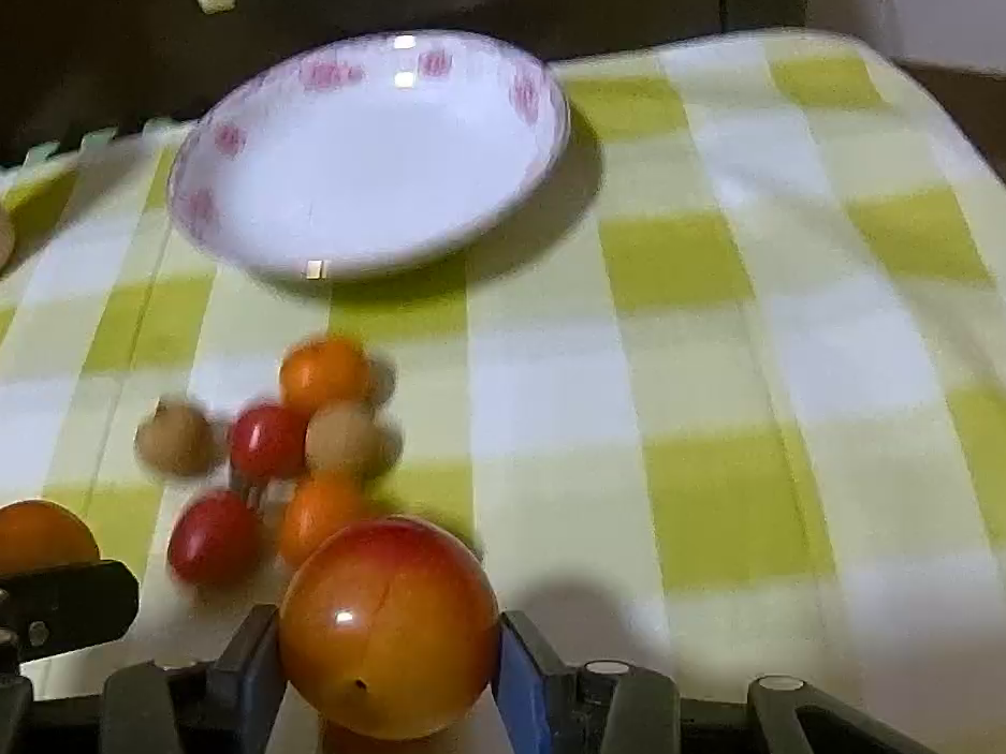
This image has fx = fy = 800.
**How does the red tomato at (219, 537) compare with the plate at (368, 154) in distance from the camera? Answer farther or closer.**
closer

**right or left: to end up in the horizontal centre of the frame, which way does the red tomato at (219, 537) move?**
right

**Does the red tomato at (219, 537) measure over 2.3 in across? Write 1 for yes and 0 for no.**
0

